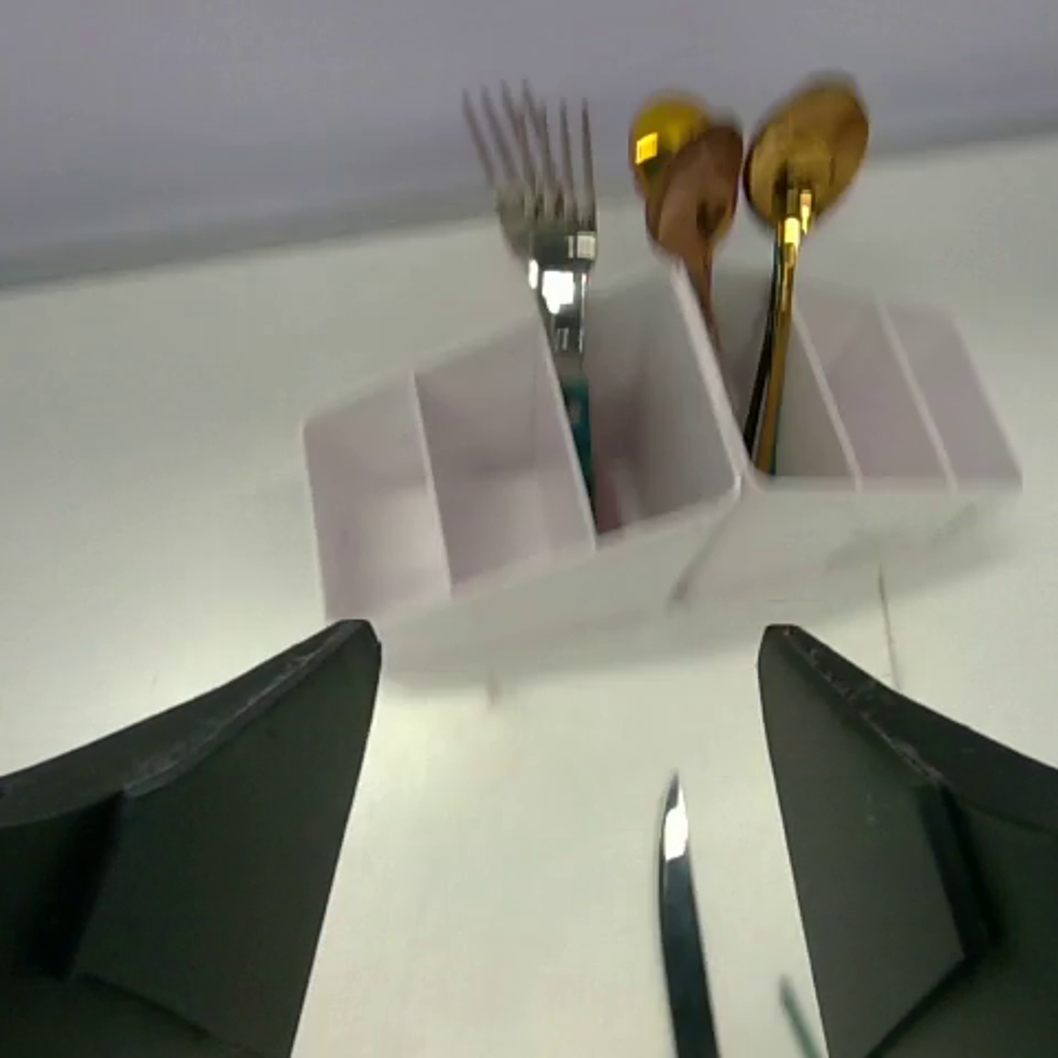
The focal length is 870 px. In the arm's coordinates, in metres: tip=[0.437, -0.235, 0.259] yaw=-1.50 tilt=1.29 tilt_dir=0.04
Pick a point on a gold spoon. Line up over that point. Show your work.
Gold spoon: pixel (807, 144)
Spot straight below the gripper: (519, 801)
Error right in the picture ~ 0.082 m
Error up in the picture ~ 0.196 m
Picture right, in the arm's axes = (cos(yaw), sin(yaw)) = (cos(-1.50), sin(-1.50)) = (0.071, -0.997)
Picture up, in the arm's axes = (-sin(yaw), cos(yaw)) = (0.997, 0.071)
Move = error right * picture right + error up * picture up = 0.082 * (0.071, -0.997) + 0.196 * (0.997, 0.071) = (0.201, -0.068) m
Target = tip + move = (0.437, -0.235) + (0.201, -0.068) = (0.638, -0.303) m
Distance to move = sqrt(0.201**2 + (-0.068)**2) = 0.212 m
Lined up before the move (within 0.02 m)? 0.212 >= 0.02, so no
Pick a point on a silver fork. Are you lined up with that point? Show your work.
Silver fork: pixel (538, 199)
Spot straight below the gripper: (519, 801)
Error right in the picture ~ -0.007 m (measured parallel to the ground, though from here the point appears right of the landing spot)
Error up in the picture ~ 0.179 m
Picture right, in the arm's axes = (cos(yaw), sin(yaw)) = (cos(-1.50), sin(-1.50)) = (0.071, -0.997)
Picture up, in the arm's axes = (-sin(yaw), cos(yaw)) = (0.997, 0.071)
Move = error right * picture right + error up * picture up = -0.007 * (0.071, -0.997) + 0.179 * (0.997, 0.071) = (0.178, 0.020) m
Target = tip + move = (0.437, -0.235) + (0.178, 0.020) = (0.615, -0.215) m
Distance to move = sqrt(0.178**2 + 0.020**2) = 0.179 m
Lined up (within 0.02 m)? 0.179 >= 0.02, so no
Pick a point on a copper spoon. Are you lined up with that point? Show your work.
Copper spoon: pixel (695, 186)
Spot straight below the gripper: (519, 801)
Error right in the picture ~ 0.044 m
Error up in the picture ~ 0.175 m
Picture right, in the arm's axes = (cos(yaw), sin(yaw)) = (cos(-1.50), sin(-1.50)) = (0.071, -0.997)
Picture up, in the arm's axes = (-sin(yaw), cos(yaw)) = (0.997, 0.071)
Move = error right * picture right + error up * picture up = 0.044 * (0.071, -0.997) + 0.175 * (0.997, 0.071) = (0.178, -0.031) m
Target = tip + move = (0.437, -0.235) + (0.178, -0.031) = (0.615, -0.266) m
Distance to move = sqrt(0.178**2 + (-0.031)**2) = 0.181 m
Lined up (within 0.02 m)? 0.181 >= 0.02, so no
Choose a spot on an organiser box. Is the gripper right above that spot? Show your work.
Organiser box: pixel (501, 472)
Spot straight below the gripper: (519, 801)
Error right in the picture ~ -0.016 m
Error up in the picture ~ 0.143 m
Picture right, in the arm's axes = (cos(yaw), sin(yaw)) = (cos(-1.50), sin(-1.50)) = (0.071, -0.997)
Picture up, in the arm's axes = (-sin(yaw), cos(yaw)) = (0.997, 0.071)
Move = error right * picture right + error up * picture up = -0.016 * (0.071, -0.997) + 0.143 * (0.997, 0.071) = (0.141, 0.026) m
Target = tip + move = (0.437, -0.235) + (0.141, 0.026) = (0.578, -0.209) m
Distance to move = sqrt(0.141**2 + 0.026**2) = 0.143 m
Lined up (within 0.02 m)? 0.143 >= 0.02, so no
